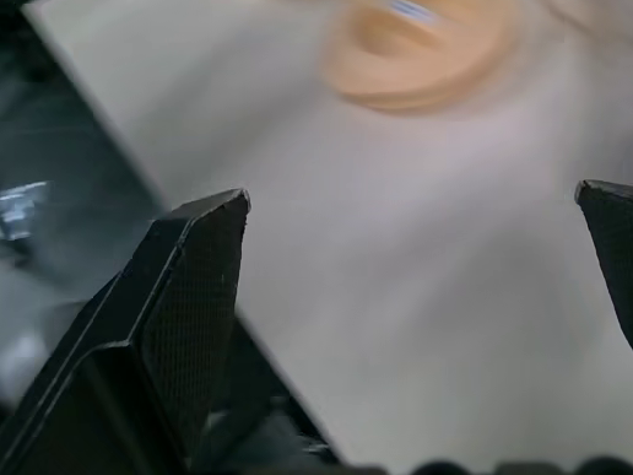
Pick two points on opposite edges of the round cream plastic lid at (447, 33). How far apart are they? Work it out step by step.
Physical size ≈ 13.6 cm
Opposite edges: (324, 58), (519, 20)
Size in the image = √((519 - 324)² + (58 - 20)²) = 199 px
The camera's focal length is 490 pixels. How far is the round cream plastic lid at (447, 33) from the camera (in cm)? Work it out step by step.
Distance from the camera = focal length × physical size / size in the image = 490 × 13.6 / 199 = 33.5 cm
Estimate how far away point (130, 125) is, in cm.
36.0
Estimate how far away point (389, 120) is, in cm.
30.3
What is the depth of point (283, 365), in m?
0.226
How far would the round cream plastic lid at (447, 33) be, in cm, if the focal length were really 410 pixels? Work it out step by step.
Distance from the camera = focal length × physical size / size in the image = 410 × 13.6 / 199 = 28.0 cm
